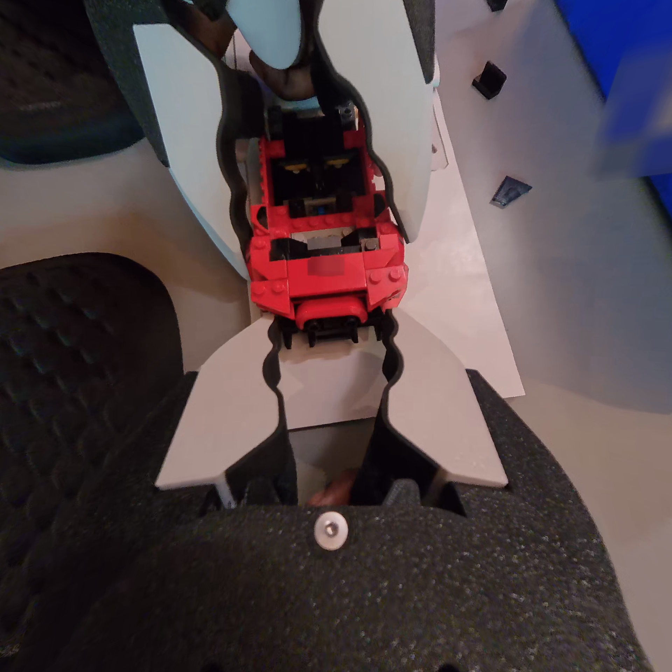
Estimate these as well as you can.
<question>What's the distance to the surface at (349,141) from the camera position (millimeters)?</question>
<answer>151 mm</answer>
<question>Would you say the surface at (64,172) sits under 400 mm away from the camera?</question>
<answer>yep</answer>
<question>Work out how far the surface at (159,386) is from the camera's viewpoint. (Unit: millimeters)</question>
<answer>136 mm</answer>
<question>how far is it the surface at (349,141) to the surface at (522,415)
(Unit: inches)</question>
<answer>6.5 in</answer>
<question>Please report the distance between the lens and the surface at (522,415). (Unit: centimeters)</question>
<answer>13.8 cm</answer>
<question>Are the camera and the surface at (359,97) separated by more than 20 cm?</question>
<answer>nope</answer>
